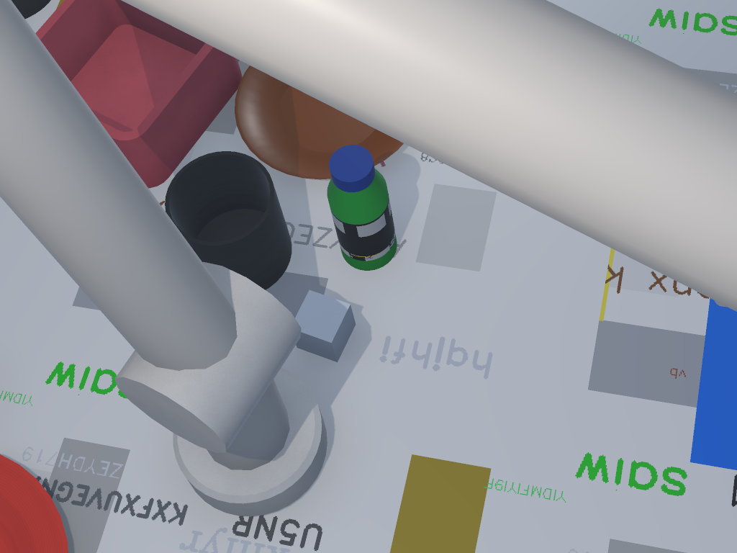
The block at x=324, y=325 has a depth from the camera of 91.2 cm.
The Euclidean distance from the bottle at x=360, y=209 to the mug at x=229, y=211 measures 14.6 cm.
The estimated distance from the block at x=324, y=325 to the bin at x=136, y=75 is 30.4 cm.
